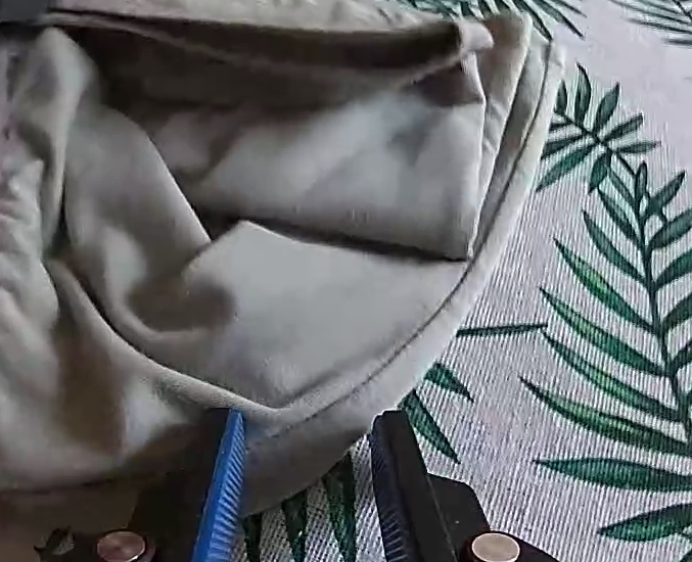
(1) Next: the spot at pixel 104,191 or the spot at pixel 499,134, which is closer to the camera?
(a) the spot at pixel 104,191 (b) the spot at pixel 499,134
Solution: (a)
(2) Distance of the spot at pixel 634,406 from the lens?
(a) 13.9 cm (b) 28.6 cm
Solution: (a)
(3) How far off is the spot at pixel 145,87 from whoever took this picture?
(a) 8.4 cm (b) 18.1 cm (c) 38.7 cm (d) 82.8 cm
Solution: (b)
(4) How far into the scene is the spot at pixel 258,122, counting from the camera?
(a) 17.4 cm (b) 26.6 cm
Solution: (a)
